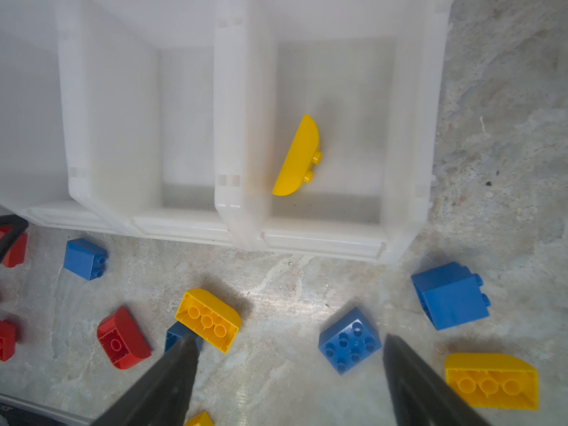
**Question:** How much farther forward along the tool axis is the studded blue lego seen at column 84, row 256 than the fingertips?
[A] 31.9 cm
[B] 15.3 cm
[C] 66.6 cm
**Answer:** B

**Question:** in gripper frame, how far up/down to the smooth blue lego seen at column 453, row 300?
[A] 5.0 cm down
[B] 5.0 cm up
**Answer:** A

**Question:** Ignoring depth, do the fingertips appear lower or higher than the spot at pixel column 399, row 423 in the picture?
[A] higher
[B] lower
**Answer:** A

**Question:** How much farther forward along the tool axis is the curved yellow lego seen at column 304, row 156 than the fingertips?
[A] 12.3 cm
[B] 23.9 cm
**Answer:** A

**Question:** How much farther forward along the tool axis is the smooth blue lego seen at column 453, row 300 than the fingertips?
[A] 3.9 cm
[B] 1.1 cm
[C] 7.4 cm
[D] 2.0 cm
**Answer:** C

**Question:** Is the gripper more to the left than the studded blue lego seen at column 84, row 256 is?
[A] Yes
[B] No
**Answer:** B

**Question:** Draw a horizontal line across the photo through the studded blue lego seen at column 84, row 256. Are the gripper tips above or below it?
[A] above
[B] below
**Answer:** B

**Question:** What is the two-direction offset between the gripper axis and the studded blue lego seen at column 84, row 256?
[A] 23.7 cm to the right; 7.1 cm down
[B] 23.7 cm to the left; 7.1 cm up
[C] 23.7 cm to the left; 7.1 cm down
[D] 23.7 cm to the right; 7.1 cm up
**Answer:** C

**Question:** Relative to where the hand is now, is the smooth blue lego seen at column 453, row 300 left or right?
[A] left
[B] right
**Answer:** B

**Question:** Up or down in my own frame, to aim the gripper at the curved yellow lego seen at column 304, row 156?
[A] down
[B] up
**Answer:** B

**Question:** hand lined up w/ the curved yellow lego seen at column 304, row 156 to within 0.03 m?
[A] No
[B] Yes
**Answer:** A

